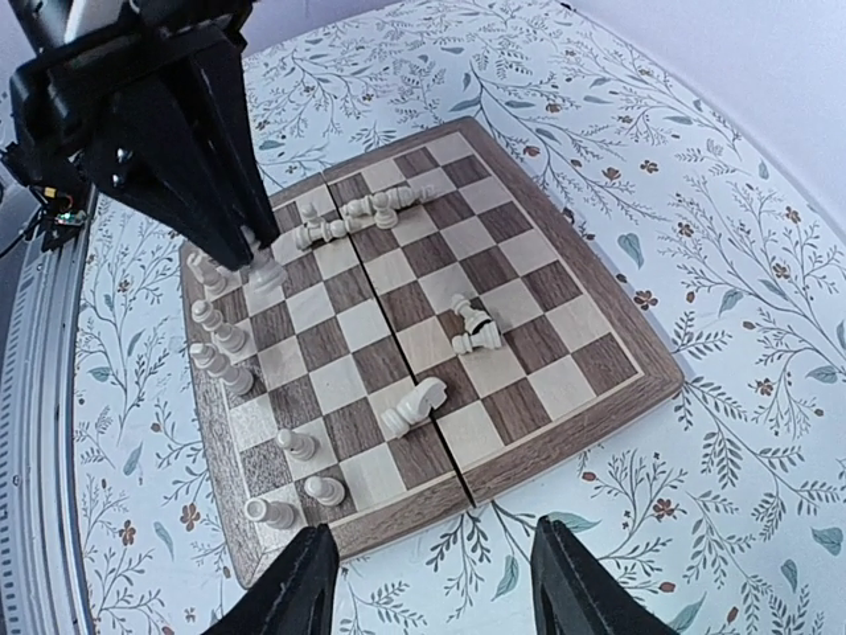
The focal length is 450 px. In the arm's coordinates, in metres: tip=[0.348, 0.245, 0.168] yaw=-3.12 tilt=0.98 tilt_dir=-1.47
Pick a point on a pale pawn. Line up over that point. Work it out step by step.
Pale pawn: pixel (427, 397)
Where the gripper would land: (465, 550)
Error right in the picture ~ -0.015 m
Error up in the picture ~ 0.081 m
Picture right, in the arm's axes = (cos(yaw), sin(yaw)) = (cos(-3.12), sin(-3.12)) = (-1.000, -0.022)
Picture up, in the arm's axes = (-sin(yaw), cos(yaw)) = (0.022, -1.000)
Move = error right * picture right + error up * picture up = -0.015 * (-1.000, -0.022) + 0.081 * (0.022, -1.000) = (0.017, -0.081) m
New position = tip + move = (0.348, 0.245) + (0.017, -0.081) = (0.365, 0.164) m
Length of the move = sqrt(0.017**2 + (-0.081)**2) = 0.083 m
Lined up before moving (within 0.02 m)? 0.083 >= 0.02, so no
